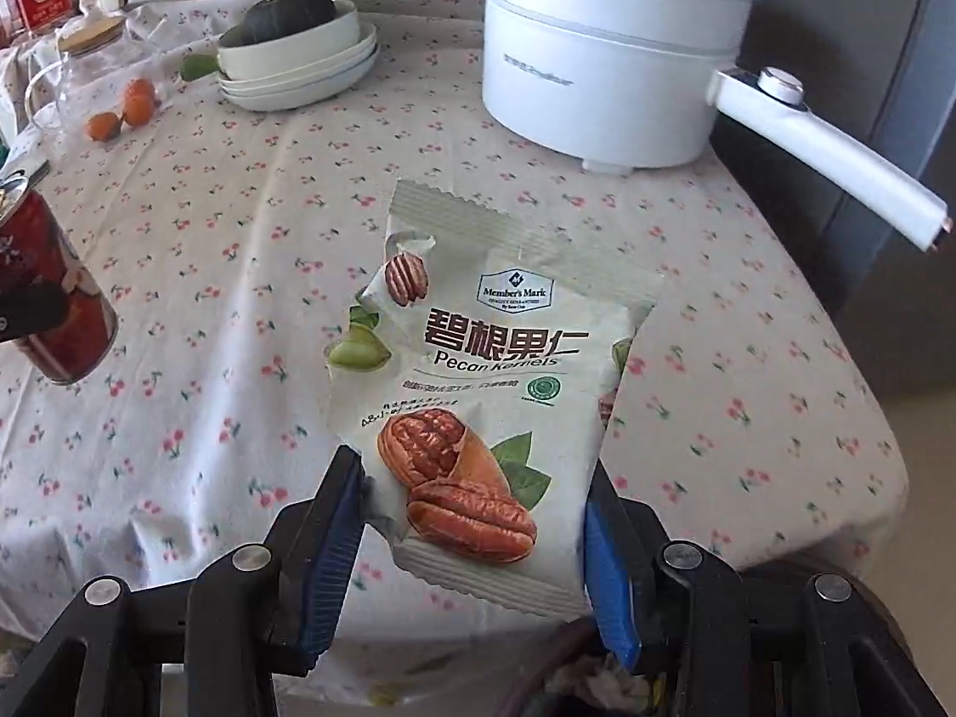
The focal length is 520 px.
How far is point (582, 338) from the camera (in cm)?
11.2
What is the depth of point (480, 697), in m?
0.404
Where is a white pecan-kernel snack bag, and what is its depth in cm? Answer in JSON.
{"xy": [475, 365], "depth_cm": 11.3}
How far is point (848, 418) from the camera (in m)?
0.246
